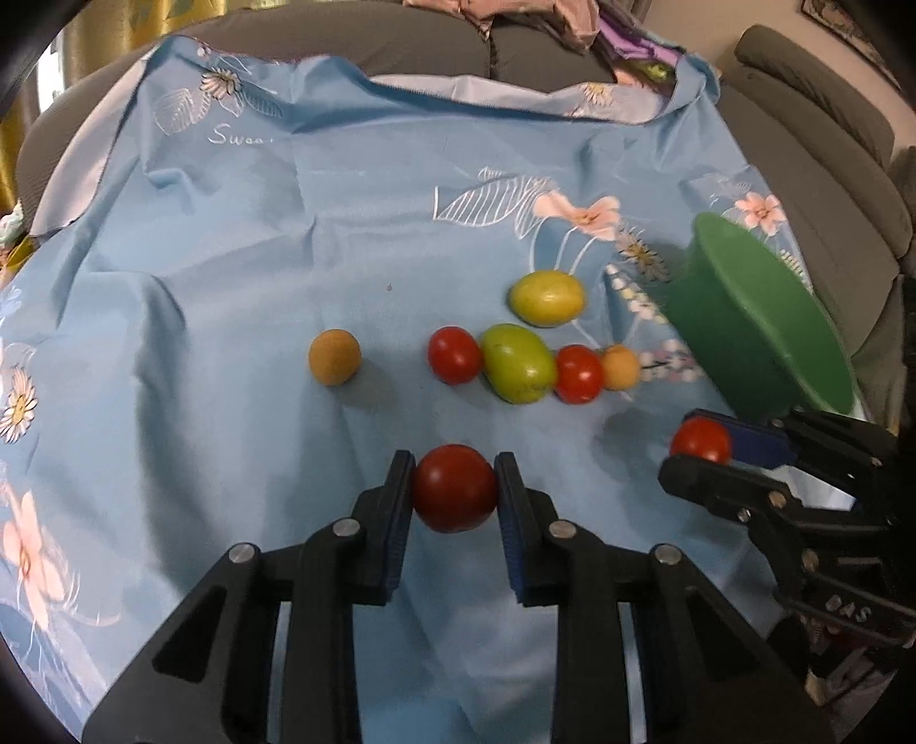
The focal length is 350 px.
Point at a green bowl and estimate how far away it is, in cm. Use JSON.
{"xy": [744, 320], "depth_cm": 14.6}
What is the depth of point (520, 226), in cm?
24.3
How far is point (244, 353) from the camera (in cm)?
16.3
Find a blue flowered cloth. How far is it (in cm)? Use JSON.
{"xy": [228, 285], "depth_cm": 17.0}
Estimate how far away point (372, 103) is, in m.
0.346
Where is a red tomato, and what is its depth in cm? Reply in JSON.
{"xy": [454, 487], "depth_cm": 10.1}
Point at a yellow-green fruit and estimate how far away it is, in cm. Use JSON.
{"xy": [546, 298], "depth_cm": 19.0}
